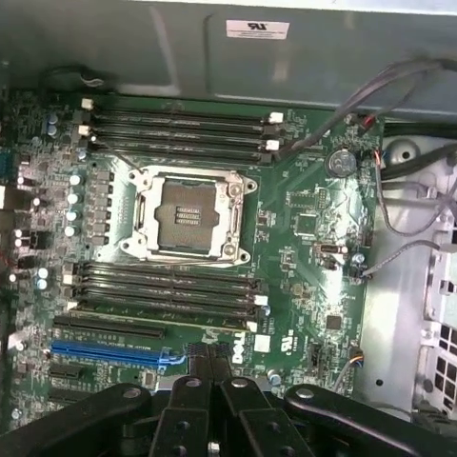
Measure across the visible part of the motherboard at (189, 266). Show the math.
Actual size ≈ 28.2 cm
Opposite edges: (10, 258), (360, 275)
Size in pixels = √((360 − 10)² + (275 − 258)²) = 350 px
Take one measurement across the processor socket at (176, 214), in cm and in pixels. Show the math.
Actual size ≈ 8.3 cm
Opposite edges: (135, 211), (240, 220)
Size in pixels = √((240 − 135)² + (220 − 211)²) = 105 px
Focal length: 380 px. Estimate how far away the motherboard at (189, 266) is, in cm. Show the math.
Distance from the camera = focal length × actual size ÷ size in pixels = 380 × 28.2 ÷ 350 = 30.6 cm
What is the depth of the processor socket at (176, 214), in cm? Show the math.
Distance from the camera = focal length × actual size ÷ size in pixels = 380 × 8.3 ÷ 105 = 30.0 cm
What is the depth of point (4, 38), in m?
0.225
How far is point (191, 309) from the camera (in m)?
0.299
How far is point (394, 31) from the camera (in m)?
0.170
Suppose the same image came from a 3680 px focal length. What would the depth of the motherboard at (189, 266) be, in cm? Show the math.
Distance from the camera = focal length × actual size ÷ size in pixels = 3680 × 28.2 ÷ 350 = 296.5 cm
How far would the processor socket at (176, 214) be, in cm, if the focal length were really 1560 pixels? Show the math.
Distance from the camera = focal length × actual size ÷ size in pixels = 1560 × 8.3 ÷ 105 = 123.3 cm
